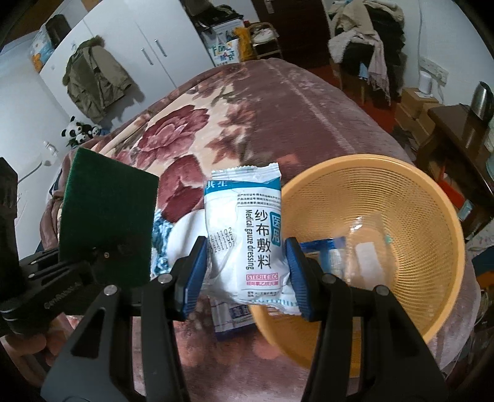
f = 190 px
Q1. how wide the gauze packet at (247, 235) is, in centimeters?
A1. 4.2

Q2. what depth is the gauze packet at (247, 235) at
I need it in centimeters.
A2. 10.4

